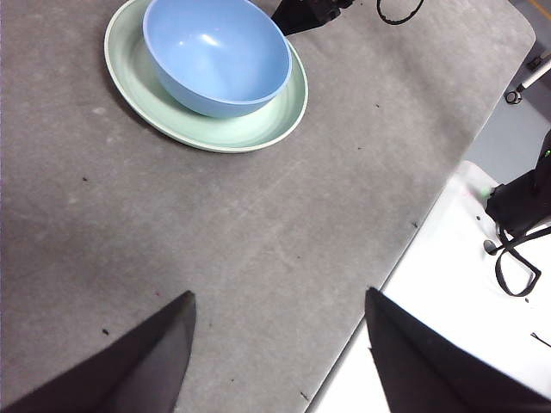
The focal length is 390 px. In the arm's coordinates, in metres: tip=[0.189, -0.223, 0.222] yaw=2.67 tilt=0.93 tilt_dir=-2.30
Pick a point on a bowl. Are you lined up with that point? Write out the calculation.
Bowl: pixel (215, 53)
Where the gripper would land if it went straight down: (195, 379)
Gap right in the picture ≈ -0.017 m (measured parallel to the ground, though from here the point appears right of the landing spot)
Gap up in the picture ≈ 0.316 m
Picture right, in the arm's axes = (cos(yaw), sin(yaw)) = (cos(2.67), sin(2.67)) = (-0.891, 0.454)
Picture up, in the arm's axes = (-sin(yaw), cos(yaw)) = (-0.454, -0.891)
Move = gap right × picture right + gap up × picture up = -0.017 × (-0.891, 0.454) + 0.316 × (-0.454, -0.891) = (-0.128, -0.289) m
Target = tip + move = (0.189, -0.223) + (-0.128, -0.289) = (0.061, -0.512) m
Length of the move = √((-0.128)² + (-0.289)²) = 0.316 m
Lined up (within 0.02 m)? 0.316 ≥ 0.02, so no
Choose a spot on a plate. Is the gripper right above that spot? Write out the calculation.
Plate: pixel (232, 129)
Where the gripper would land if it went straight down: (195, 379)
Gap right in the picture ≈ 0.009 m
Gap up in the picture ≈ 0.227 m
Picture right, in the arm's axes = (cos(yaw), sin(yaw)) = (cos(2.67), sin(2.67)) = (-0.891, 0.454)
Picture up, in the arm's axes = (-sin(yaw), cos(yaw)) = (-0.454, -0.891)
Move = gap right × picture right + gap up × picture up = 0.009 × (-0.891, 0.454) + 0.227 × (-0.454, -0.891) = (-0.111, -0.198) m
Target = tip + move = (0.189, -0.223) + (-0.111, -0.198) = (0.078, -0.421) m
Length of the move = √((-0.111)² + (-0.198)²) = 0.227 m
Lined up (within 0.02 m)? 0.227 ≥ 0.02, so no
